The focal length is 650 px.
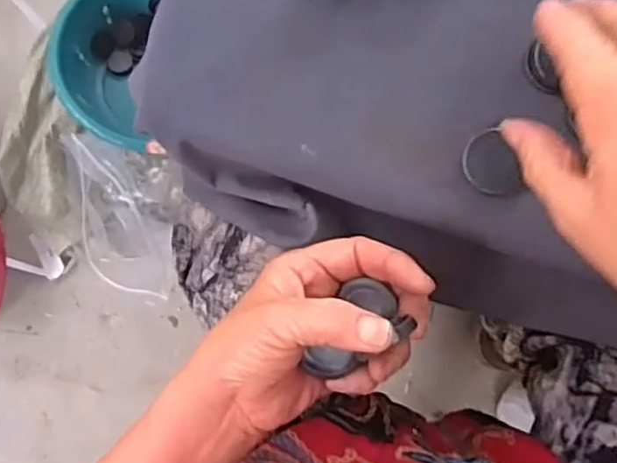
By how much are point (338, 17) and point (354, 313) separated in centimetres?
16.3

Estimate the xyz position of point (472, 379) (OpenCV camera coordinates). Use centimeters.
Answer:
(18.9, 17.7, 85.2)

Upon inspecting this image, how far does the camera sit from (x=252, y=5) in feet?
1.159

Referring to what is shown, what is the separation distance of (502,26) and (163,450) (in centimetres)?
28.6

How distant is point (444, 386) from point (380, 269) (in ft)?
1.809

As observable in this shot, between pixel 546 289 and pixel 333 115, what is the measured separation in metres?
0.165

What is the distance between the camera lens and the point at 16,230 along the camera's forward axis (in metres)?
0.819

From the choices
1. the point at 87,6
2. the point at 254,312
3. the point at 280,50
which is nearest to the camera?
the point at 254,312

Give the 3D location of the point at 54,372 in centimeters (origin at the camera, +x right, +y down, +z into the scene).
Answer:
(-33.7, 19.0, 82.4)

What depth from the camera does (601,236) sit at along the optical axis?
0.288 meters

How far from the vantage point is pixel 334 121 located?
35.9 cm

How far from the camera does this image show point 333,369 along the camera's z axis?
0.340m

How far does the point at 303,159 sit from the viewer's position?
35.7 cm

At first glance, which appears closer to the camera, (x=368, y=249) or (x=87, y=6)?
(x=368, y=249)

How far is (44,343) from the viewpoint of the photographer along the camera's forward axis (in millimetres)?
821

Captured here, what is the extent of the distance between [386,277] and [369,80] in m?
0.107

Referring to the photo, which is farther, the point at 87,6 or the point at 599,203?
the point at 87,6

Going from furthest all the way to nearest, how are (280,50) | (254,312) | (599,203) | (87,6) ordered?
1. (87,6)
2. (280,50)
3. (254,312)
4. (599,203)

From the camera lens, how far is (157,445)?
0.342 metres

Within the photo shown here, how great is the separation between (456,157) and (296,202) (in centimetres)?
8.6

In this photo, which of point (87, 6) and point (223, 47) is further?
point (87, 6)

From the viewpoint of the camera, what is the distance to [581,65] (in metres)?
0.280

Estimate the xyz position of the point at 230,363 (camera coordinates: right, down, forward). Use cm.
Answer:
(-3.9, 6.6, 32.4)
